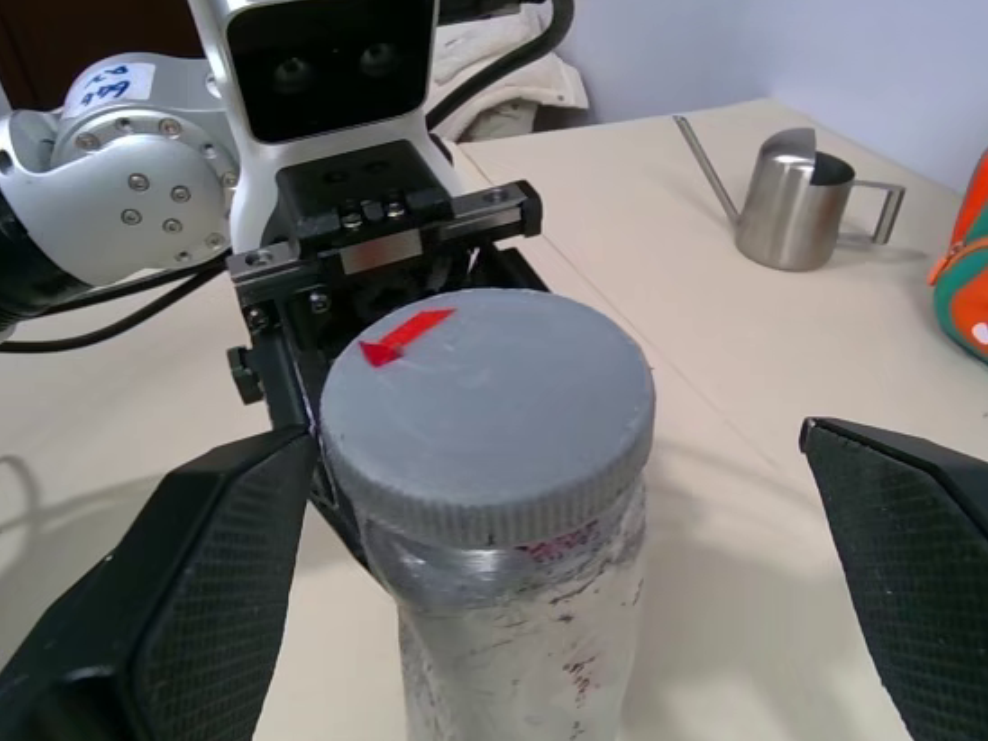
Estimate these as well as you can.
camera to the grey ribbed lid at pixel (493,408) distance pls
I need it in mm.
97 millimeters
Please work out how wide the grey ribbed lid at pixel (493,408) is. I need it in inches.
1.8 inches
